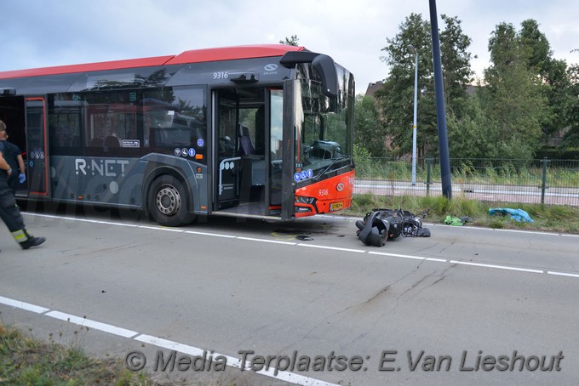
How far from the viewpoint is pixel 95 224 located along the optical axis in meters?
10.5

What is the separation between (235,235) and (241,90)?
3.00 metres

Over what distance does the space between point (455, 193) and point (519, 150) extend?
2723 cm

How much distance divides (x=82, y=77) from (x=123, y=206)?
10.5 ft

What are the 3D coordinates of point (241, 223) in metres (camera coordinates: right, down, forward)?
(-1.12, 0.70, 10.95)

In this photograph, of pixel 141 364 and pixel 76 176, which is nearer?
pixel 141 364

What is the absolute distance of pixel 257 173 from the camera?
1027 cm

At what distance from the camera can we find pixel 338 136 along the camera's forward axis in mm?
9586

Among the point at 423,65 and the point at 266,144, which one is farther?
the point at 423,65

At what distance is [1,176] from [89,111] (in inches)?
149

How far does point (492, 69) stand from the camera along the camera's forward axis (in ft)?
145

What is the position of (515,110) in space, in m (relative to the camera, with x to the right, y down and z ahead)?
(19.09, -7.01, 39.78)

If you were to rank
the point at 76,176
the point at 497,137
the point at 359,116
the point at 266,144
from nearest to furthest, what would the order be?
1. the point at 266,144
2. the point at 76,176
3. the point at 497,137
4. the point at 359,116

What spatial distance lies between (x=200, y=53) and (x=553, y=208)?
9.32 m

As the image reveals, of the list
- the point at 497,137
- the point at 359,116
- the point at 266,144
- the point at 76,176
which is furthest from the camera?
the point at 359,116

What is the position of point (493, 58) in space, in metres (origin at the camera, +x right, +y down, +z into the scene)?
(19.60, -12.97, 45.28)

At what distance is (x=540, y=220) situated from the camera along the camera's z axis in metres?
11.4

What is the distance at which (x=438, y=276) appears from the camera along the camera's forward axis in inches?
253

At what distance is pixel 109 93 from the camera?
1059 cm

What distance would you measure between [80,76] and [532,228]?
1105 centimetres

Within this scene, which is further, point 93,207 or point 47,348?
point 93,207

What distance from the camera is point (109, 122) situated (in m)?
10.6

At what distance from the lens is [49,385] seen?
10.2 ft
